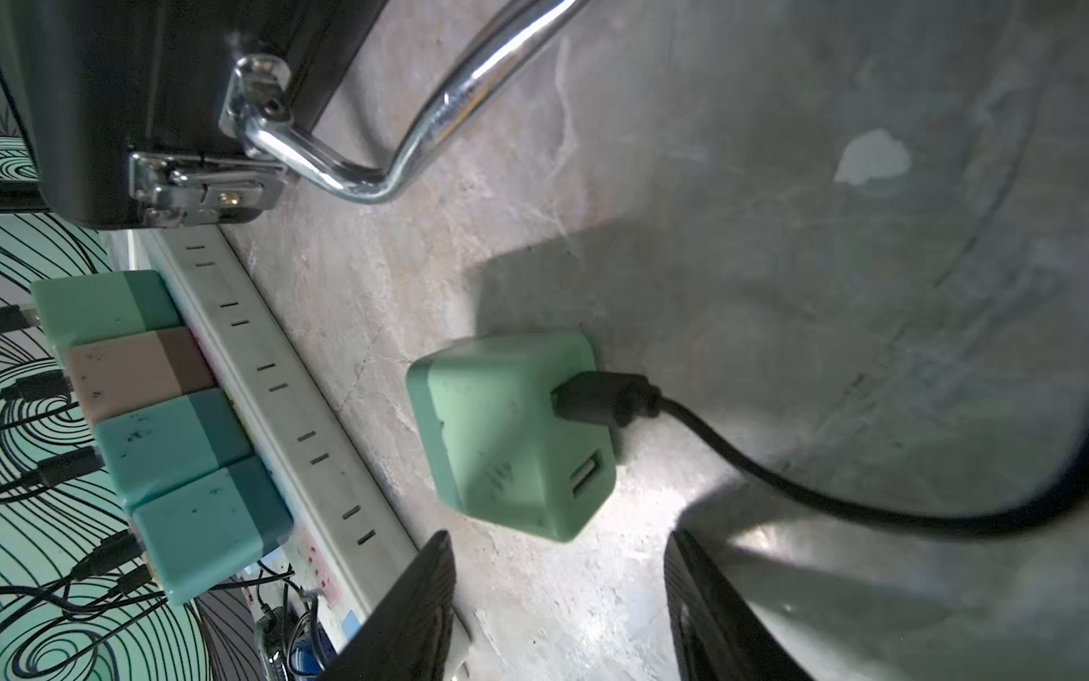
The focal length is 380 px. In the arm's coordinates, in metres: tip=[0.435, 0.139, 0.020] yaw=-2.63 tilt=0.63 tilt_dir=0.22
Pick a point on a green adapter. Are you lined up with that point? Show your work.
Green adapter: pixel (523, 469)
Going straight down, the gripper lands at: (594, 508)
Offset right in the image ~ -0.004 m
Offset up in the image ~ 0.026 m
Image right, in the arm's axes = (cos(yaw), sin(yaw)) = (cos(-2.63), sin(-2.63)) = (-0.872, -0.490)
Image up, in the arm's axes = (-sin(yaw), cos(yaw)) = (0.490, -0.872)
Move = offset right * image right + offset up * image up = -0.004 * (-0.872, -0.490) + 0.026 * (0.490, -0.872) = (0.016, -0.021) m
Goal = tip + move = (0.435, 0.139) + (0.016, -0.021) = (0.451, 0.118) m
Length of the move = sqrt(0.016**2 + (-0.021)**2) = 0.026 m
Lined up (within 0.02 m)? 0.026 >= 0.02, so no
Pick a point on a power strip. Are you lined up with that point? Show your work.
Power strip: pixel (349, 549)
Going straight down, the gripper lands at: (594, 508)
Offset right in the image ~ -0.109 m
Offset up in the image ~ -0.057 m
Image right, in the arm's axes = (cos(yaw), sin(yaw)) = (cos(-2.63), sin(-2.63)) = (-0.872, -0.490)
Image up, in the arm's axes = (-sin(yaw), cos(yaw)) = (0.490, -0.872)
Move = offset right * image right + offset up * image up = -0.109 * (-0.872, -0.490) + (-0.057) * (0.490, -0.872) = (0.067, 0.103) m
Goal = tip + move = (0.435, 0.139) + (0.067, 0.103) = (0.502, 0.242) m
Length of the move = sqrt(0.067**2 + 0.103**2) = 0.123 m
Lined up (within 0.02 m)? 0.123 >= 0.02, so no
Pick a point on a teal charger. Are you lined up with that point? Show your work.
Teal charger: pixel (179, 438)
Going straight down, the gripper lands at: (594, 508)
Offset right in the image ~ -0.194 m
Offset up in the image ~ -0.019 m, ignoring height (the point only appears above the landing spot because of the viewpoint)
Image right, in the arm's axes = (cos(yaw), sin(yaw)) = (cos(-2.63), sin(-2.63)) = (-0.872, -0.490)
Image up, in the arm's axes = (-sin(yaw), cos(yaw)) = (0.490, -0.872)
Move = offset right * image right + offset up * image up = -0.194 * (-0.872, -0.490) + (-0.019) * (0.490, -0.872) = (0.160, 0.112) m
Goal = tip + move = (0.435, 0.139) + (0.160, 0.112) = (0.595, 0.251) m
Length of the move = sqrt(0.160**2 + 0.112**2) = 0.195 m
Lined up (within 0.02 m)? 0.195 >= 0.02, so no
